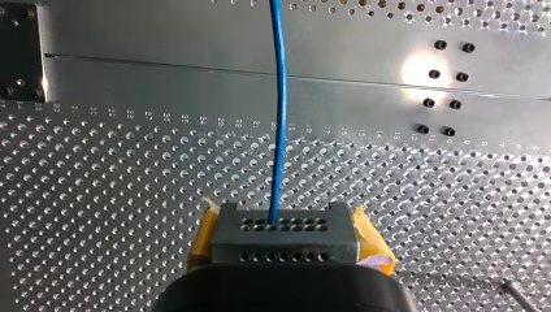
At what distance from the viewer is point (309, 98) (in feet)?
1.412

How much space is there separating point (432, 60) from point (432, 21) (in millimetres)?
39

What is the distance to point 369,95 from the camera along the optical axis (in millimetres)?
430

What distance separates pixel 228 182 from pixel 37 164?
0.219 metres

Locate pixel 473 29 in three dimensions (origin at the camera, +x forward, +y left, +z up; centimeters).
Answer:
(41.0, -20.5, 14.4)

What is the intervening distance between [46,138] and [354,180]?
0.354 meters

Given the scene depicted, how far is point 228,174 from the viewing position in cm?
45.7

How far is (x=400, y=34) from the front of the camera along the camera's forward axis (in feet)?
1.348

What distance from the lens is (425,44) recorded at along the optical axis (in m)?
0.414

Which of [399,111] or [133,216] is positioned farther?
[133,216]

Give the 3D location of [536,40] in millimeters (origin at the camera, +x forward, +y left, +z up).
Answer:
(414, -274, 133)

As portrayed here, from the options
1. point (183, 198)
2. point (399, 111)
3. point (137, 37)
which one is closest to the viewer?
point (137, 37)

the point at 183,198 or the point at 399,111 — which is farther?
the point at 183,198

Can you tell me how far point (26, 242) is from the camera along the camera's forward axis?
1.582 ft

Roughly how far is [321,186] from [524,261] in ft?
0.915

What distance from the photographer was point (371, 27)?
0.408m

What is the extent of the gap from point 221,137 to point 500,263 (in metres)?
0.383

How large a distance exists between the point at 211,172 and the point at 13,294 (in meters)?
0.312

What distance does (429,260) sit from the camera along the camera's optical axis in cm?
49.5

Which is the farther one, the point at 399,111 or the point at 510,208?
the point at 510,208

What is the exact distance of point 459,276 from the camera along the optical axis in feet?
1.653

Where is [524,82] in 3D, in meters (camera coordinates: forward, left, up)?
(0.427, -0.269, 0.092)

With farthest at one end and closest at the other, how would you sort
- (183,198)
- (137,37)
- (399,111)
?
(183,198) > (399,111) > (137,37)
